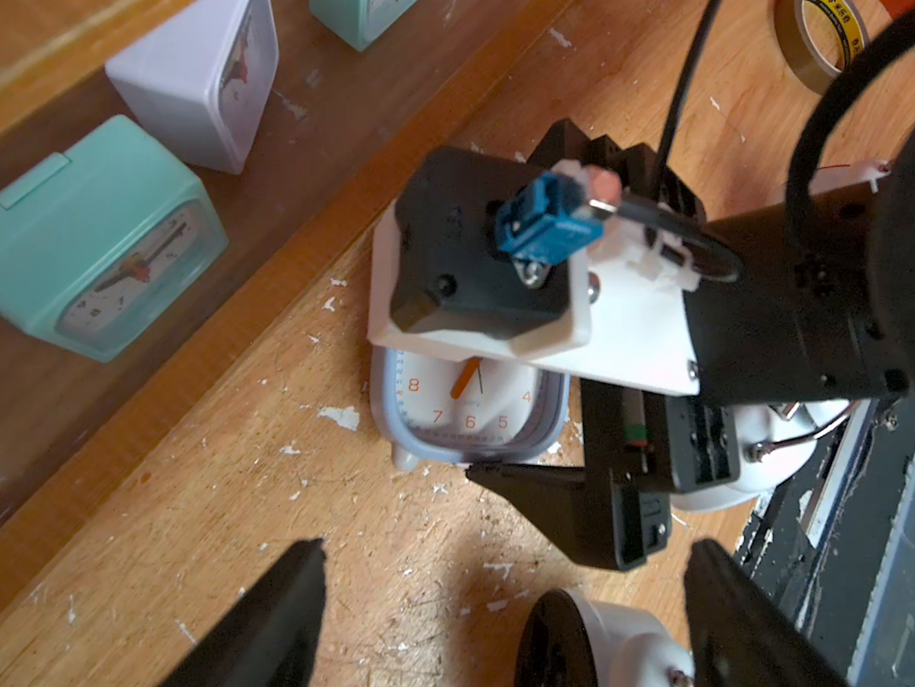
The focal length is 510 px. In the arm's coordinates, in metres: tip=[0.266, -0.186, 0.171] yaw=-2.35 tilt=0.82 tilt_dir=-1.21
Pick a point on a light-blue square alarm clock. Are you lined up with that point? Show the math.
Light-blue square alarm clock: at (96, 238)
Spot straight below the gripper: (362, 477)
Error right in the picture ≈ -0.091 m
Error up in the picture ≈ 0.070 m
Picture right, in the arm's axes = (cos(yaw), sin(yaw)) = (cos(-2.35), sin(-2.35)) = (-0.703, -0.711)
Picture up, in the arm's axes = (-sin(yaw), cos(yaw)) = (0.711, -0.703)
Move = error right × picture right + error up × picture up = -0.091 × (-0.703, -0.711) + 0.070 × (0.711, -0.703) = (0.114, 0.015) m
New position = tip + move = (0.266, -0.186) + (0.114, 0.015) = (0.380, -0.171) m
Length of the move = √(0.114² + 0.015²) = 0.115 m
Lined up (within 0.02 m)? 0.115 ≥ 0.02, so no
